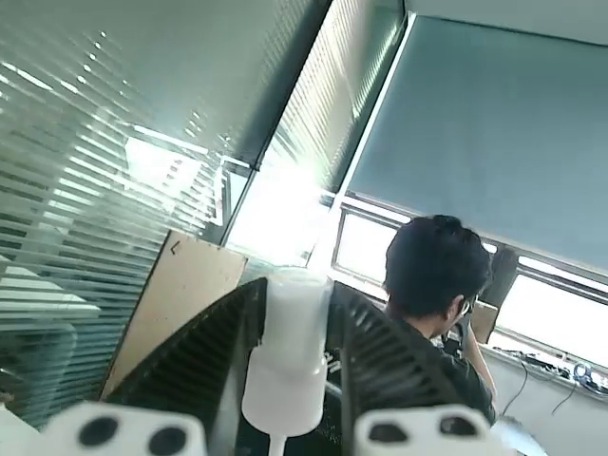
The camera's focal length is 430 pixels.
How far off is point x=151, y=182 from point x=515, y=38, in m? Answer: 1.674 meters.
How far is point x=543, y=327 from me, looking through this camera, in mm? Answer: 1897 millimeters.
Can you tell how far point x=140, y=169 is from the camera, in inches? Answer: 31.2 inches.
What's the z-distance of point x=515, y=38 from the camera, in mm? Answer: 1797 millimeters.
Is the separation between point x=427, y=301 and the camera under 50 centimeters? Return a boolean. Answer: False
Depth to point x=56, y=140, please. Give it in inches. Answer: 25.2 inches.
